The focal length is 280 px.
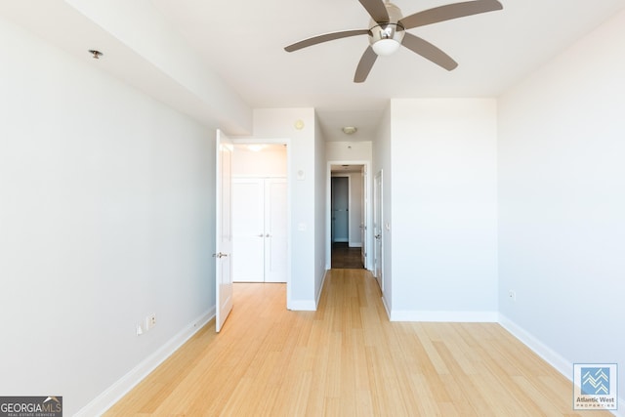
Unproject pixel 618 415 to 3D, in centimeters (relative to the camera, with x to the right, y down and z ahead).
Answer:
(200, 135, 185)

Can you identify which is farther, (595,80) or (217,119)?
(217,119)

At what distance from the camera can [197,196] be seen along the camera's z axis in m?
3.18

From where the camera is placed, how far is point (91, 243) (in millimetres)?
1826

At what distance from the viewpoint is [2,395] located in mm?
1374

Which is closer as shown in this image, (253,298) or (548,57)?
(548,57)

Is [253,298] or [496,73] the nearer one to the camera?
[496,73]

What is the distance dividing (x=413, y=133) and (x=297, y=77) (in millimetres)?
1523

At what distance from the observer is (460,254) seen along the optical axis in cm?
334

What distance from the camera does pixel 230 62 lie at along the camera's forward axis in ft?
8.29

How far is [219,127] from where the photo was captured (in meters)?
3.39

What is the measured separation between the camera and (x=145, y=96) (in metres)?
2.31

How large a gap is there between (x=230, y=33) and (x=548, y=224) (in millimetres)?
3083

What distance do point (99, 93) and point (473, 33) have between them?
8.72 feet

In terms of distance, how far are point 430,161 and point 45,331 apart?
3.60 metres

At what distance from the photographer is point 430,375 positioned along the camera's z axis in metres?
2.29

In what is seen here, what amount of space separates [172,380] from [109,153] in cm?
180

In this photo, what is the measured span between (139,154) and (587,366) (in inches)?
149

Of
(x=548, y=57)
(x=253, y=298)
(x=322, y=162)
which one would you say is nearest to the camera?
(x=548, y=57)

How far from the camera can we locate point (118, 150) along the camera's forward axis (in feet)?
6.71

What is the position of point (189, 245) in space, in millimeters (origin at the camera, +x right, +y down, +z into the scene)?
(-1303, 394, 3010)

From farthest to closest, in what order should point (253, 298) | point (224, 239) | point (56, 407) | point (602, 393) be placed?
point (253, 298) → point (224, 239) → point (602, 393) → point (56, 407)

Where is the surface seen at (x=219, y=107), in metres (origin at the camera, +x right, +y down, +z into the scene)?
(-0.91, -0.98, 2.77)
